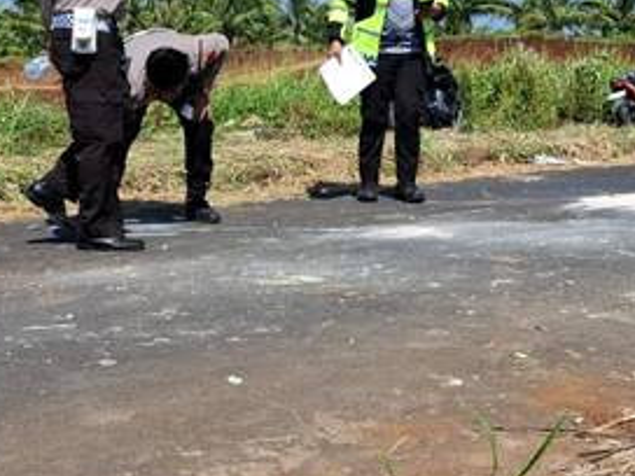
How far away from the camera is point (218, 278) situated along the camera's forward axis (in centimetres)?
522

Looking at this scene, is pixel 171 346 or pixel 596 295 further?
pixel 596 295

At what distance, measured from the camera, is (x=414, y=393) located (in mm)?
3653

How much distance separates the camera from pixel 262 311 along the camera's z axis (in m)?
4.61

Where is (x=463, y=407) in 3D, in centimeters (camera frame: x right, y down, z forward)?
(40, 47, 356)

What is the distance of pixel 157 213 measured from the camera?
24.2ft

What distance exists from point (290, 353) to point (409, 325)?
0.53 meters

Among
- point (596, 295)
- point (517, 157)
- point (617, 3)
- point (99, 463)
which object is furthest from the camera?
point (617, 3)

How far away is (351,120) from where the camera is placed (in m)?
12.3

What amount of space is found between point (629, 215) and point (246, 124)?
595 centimetres

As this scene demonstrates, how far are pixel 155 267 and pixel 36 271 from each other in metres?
0.50

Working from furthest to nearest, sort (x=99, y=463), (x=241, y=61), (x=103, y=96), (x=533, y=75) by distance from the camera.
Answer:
1. (x=241, y=61)
2. (x=533, y=75)
3. (x=103, y=96)
4. (x=99, y=463)

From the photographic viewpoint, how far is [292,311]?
15.1ft

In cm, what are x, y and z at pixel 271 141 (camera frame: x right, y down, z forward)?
(-39, -82, 1090)

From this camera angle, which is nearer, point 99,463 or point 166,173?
point 99,463

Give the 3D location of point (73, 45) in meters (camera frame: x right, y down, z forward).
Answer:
(-1.10, -0.87, 5.82)

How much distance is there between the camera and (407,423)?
11.2 ft

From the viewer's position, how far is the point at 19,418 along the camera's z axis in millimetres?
3428

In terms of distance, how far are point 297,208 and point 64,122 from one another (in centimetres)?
325

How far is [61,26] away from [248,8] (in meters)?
49.1

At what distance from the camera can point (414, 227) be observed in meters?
6.73

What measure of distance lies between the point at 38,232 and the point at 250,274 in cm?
179
